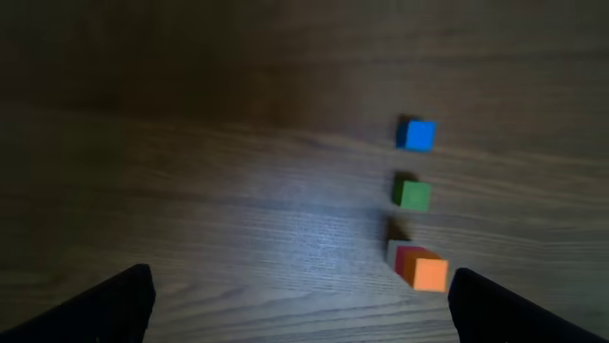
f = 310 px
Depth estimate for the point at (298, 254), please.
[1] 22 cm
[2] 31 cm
[2] 31 cm
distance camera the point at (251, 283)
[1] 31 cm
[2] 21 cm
[1] 31 cm
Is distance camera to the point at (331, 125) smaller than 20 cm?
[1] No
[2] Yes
[1] No
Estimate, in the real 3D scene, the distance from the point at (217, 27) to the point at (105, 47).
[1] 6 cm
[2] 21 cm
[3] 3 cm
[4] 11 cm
[4] 11 cm
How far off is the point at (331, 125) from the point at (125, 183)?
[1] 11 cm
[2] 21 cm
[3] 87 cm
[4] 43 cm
[2] 21 cm
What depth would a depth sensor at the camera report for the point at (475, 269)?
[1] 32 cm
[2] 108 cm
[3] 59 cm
[1] 32 cm
